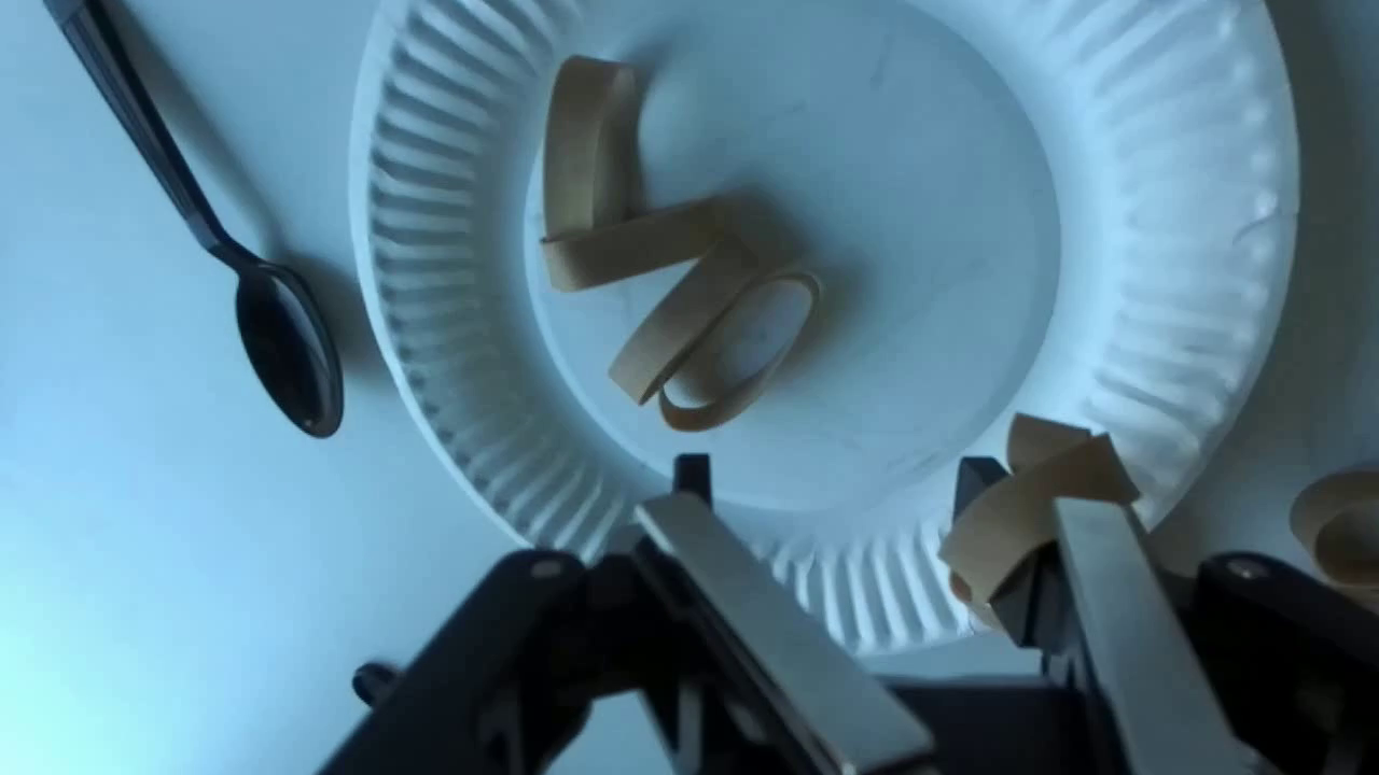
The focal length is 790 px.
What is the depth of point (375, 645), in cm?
30.8
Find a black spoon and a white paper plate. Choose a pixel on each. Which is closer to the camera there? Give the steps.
Black spoon: at (284, 332), depth ≈ 25.1 cm
White paper plate: at (1013, 159), depth ≈ 18.6 cm
Compare the depths: 18.6 < 25.1
Closer to the camera: white paper plate
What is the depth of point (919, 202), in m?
0.20
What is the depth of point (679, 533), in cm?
12.2
